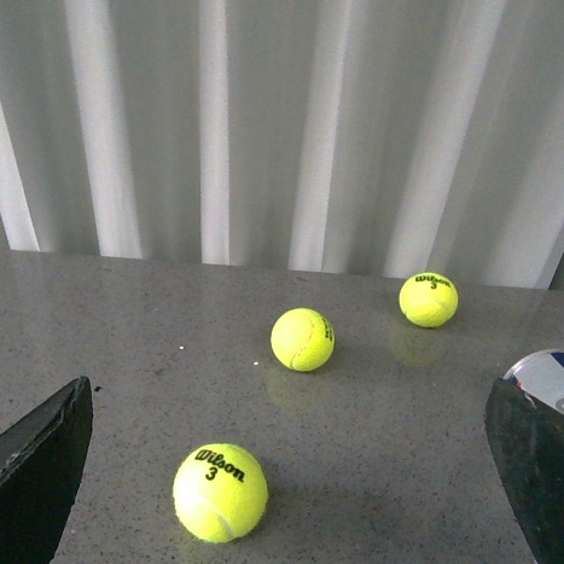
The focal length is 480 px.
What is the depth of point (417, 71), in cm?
57.2
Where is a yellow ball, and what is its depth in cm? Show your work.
Location: (221, 489)
Edge pixels: (204, 446), (234, 537)
Size in pixels = √((234 − 204)² + (537 − 446)²) = 96 px
Physical size ≈ 6.4 cm
Depth = focal length × physical size ÷ size in pixels = 480 × 6.4 ÷ 96 = 32.0 cm
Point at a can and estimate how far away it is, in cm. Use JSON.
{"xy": [551, 374], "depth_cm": 34.8}
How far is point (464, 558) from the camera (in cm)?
34.8
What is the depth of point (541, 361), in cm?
35.7
